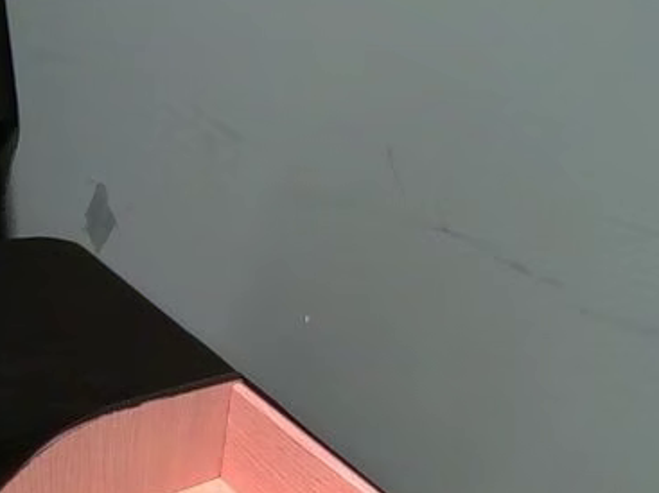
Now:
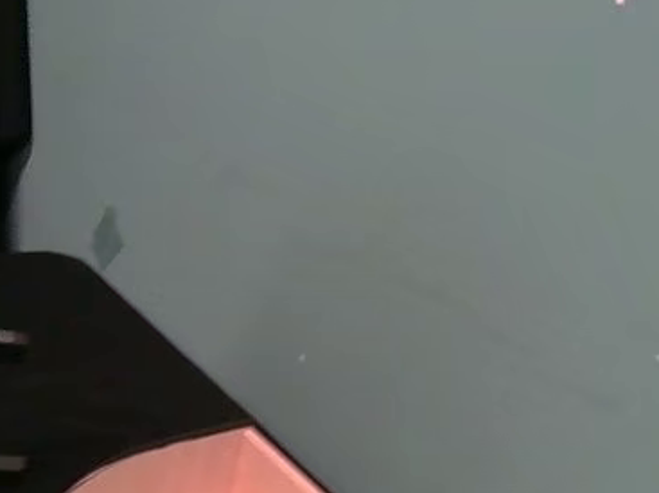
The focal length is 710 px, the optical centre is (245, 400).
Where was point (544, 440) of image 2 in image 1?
[578, 381]
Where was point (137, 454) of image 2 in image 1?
[107, 415]
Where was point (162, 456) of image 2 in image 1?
[138, 417]
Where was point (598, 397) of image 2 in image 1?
[638, 325]
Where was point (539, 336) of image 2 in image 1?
[565, 263]
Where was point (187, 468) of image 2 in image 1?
[169, 431]
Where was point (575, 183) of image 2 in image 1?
[596, 80]
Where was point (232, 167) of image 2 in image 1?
[219, 121]
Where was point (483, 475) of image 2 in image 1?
[512, 429]
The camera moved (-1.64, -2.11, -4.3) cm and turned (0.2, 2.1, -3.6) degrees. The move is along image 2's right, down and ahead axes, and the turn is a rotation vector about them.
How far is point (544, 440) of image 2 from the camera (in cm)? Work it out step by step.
Same point in image 1: (578, 381)
Lens distortion: small
Without the rotation = (578, 381) rotated by (-0.2, -2.1, 3.6) degrees = (547, 404)
Disparity in y = 404 - 440 = -36 px
Pixels from centre = 404 - 400 = 4 px
Depth = (focal length · move down - pixels from centre · move ahead) / disparity = (710 · (-2.11) - 4 · (-4.3)) / (-36) = (-1498.1 - (-17.2)) / (-36) = -1480.9 / (-36) = 41.1 cm
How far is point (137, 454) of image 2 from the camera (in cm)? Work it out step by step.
Same point in image 1: (107, 415)
Lens distortion: small
Without the rotation = (107, 415) rotated by (-0.2, -2.1, 3.6) degrees = (79, 408)
Disparity in x = 79 - 137 = -58 px
Pixels from centre = 79 - 245 = -166 px
Depth = (focal length · move right - pixels from centre · move ahead) / disparity = (710 · (-1.64) - (-166) · (-4.3)) / (-58) = (-1164.4 - 713.8) / (-58) = -1878.2 / (-58) = 32.4 cm
